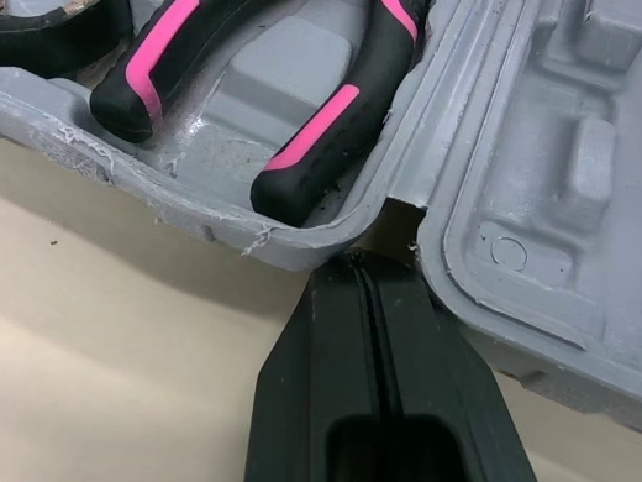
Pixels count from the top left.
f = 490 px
Input: Is point 240,352 less than 200 mm out from the lens? True or false?
Output: true
Input: Is point 543,11 at a shallower depth than point 156,399? True or false?
Output: false
Input: how far apart point 47,445 and point 541,283
[millimeters]
Output: 95
Input: Please report the distance between the lens and point 32,357. [millimeters]
Output: 93
Input: dist point 567,372 to point 32,357? [millimeters]
Output: 96
